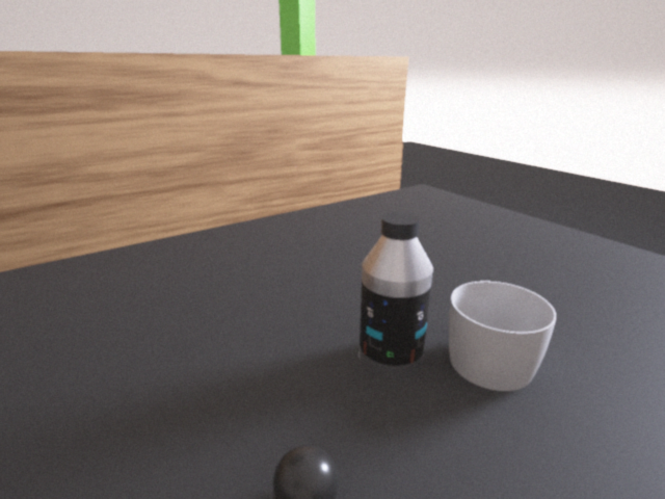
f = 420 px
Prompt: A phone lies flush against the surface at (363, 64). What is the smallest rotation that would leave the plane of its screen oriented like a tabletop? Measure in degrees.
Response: 90

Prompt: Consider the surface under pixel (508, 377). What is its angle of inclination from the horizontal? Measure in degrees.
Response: 81

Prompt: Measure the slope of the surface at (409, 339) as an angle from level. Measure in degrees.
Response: 90

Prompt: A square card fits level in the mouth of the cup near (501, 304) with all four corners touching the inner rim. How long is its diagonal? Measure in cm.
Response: 8.1

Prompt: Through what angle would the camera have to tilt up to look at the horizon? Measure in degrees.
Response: 24

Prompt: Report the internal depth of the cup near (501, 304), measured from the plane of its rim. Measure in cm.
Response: 5.6

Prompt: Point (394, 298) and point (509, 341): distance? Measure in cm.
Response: 9.4

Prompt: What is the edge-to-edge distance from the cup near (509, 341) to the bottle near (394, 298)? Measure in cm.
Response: 2.0

